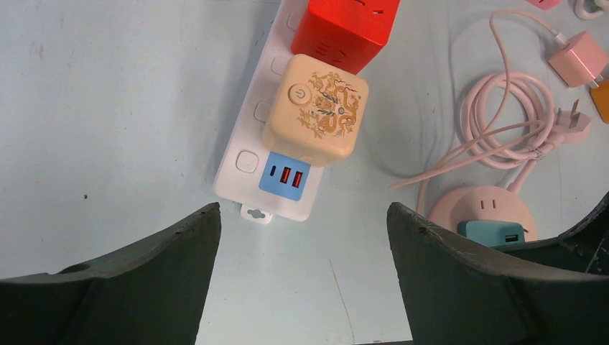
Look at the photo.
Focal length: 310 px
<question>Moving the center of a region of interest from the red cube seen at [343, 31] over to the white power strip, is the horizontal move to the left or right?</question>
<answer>left</answer>
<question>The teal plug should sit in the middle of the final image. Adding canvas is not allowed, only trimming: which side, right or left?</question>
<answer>left</answer>
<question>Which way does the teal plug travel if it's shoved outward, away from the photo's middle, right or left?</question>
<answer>right</answer>
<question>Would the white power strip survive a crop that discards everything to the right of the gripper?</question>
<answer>yes</answer>
